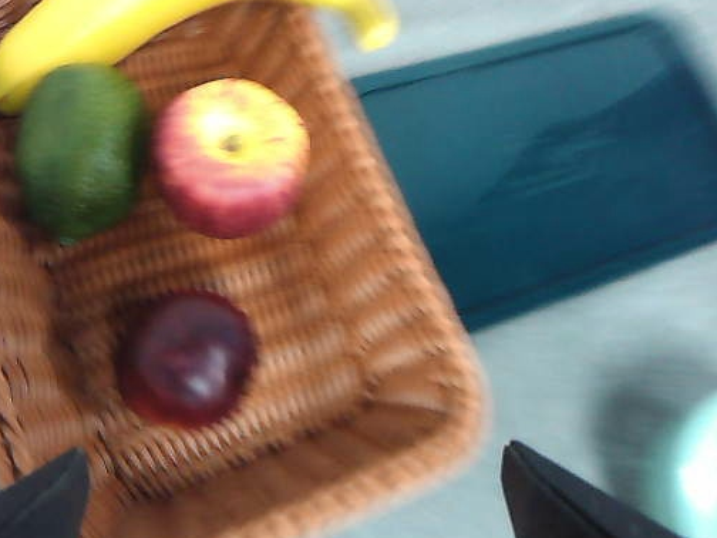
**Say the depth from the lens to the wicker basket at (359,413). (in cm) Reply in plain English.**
The depth of the wicker basket at (359,413) is 32.2 centimetres.

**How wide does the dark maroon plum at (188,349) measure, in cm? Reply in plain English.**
The dark maroon plum at (188,349) has a width of 5.5 centimetres.

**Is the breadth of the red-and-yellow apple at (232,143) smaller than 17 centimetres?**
Yep.

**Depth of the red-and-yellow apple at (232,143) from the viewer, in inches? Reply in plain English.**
Along the camera's viewing axis, the red-and-yellow apple at (232,143) is 10.8 inches out.

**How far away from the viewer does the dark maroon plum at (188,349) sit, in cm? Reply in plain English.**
The z-distance from the camera to the dark maroon plum at (188,349) is 25.4 centimetres.

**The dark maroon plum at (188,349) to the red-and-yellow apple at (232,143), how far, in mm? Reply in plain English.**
Measured in 3D, the distance from the dark maroon plum at (188,349) to the red-and-yellow apple at (232,143) is 90 millimetres.

